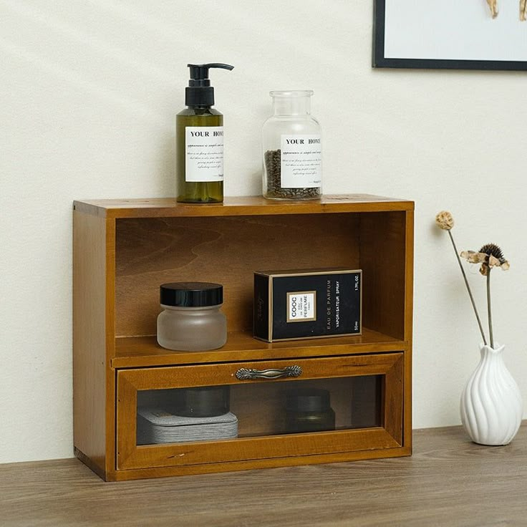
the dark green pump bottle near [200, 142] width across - 0.05 m
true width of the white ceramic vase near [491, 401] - 0.07 m
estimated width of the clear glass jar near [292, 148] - 0.07 m
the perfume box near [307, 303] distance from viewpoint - 1.74 m
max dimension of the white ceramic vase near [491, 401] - 0.12 m
